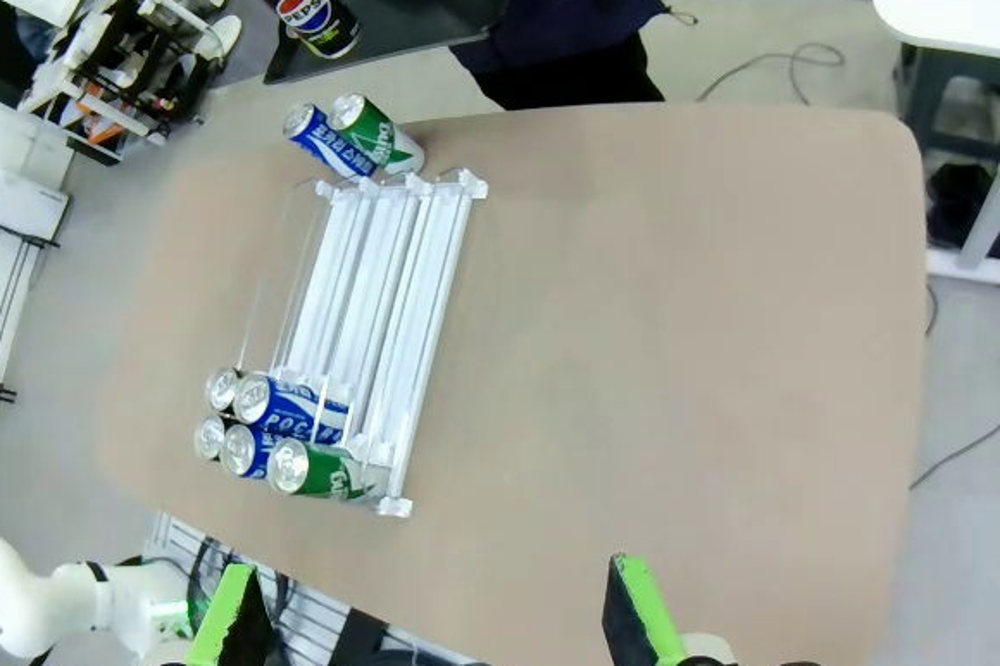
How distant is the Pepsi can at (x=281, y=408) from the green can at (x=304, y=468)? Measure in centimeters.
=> 8.6 cm.
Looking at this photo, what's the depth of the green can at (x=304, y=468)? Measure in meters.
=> 0.548 m.
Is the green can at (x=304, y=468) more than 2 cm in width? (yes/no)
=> Yes.
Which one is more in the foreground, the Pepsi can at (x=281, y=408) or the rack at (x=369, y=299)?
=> The Pepsi can.
